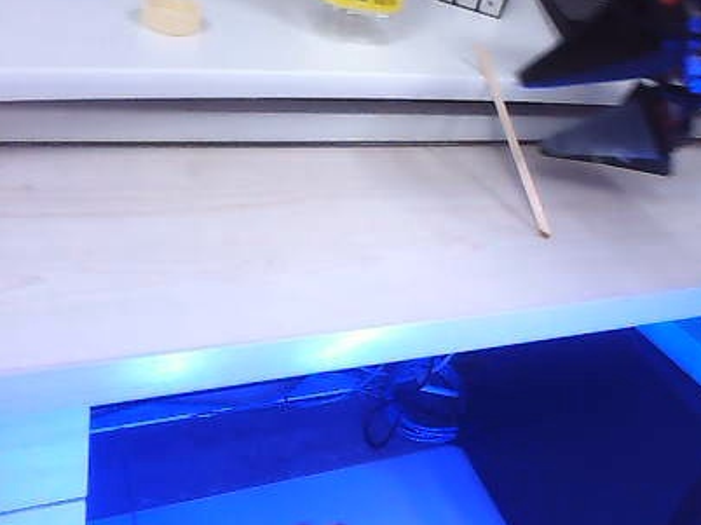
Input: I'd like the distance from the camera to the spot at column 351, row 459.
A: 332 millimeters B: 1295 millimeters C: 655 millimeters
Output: B
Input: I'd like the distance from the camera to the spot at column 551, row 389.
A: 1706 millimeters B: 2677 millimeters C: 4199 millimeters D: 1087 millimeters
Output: D
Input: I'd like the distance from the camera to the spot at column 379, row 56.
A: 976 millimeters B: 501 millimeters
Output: B
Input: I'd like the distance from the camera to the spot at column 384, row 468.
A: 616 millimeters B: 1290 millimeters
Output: B
